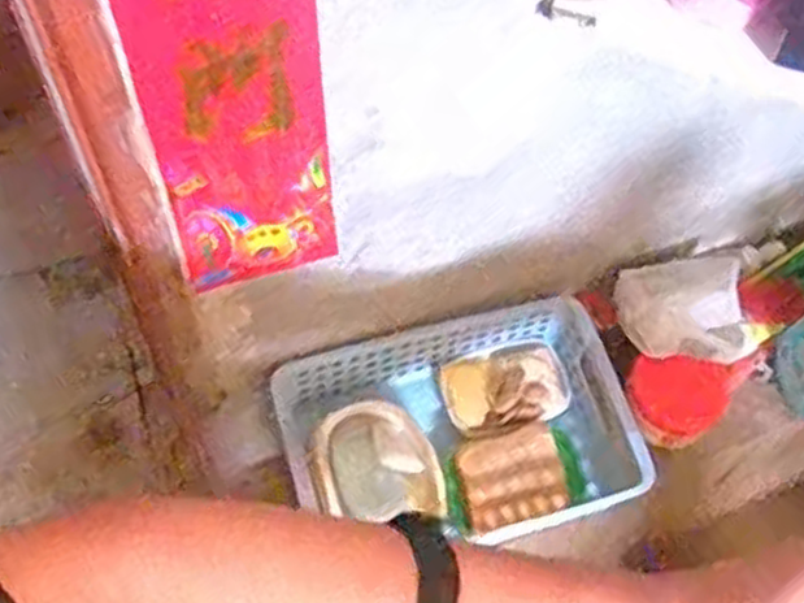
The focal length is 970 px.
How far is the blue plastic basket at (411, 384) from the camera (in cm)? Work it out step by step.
Edges: (292, 482), (627, 400)
Real span ≈ 27.6 cm
Span in the image = √((627 - 292)² + (482 - 400)²) = 345 px
Depth = focal length × real span / span in the image = 970 × 27.6 / 345 = 77.6 cm
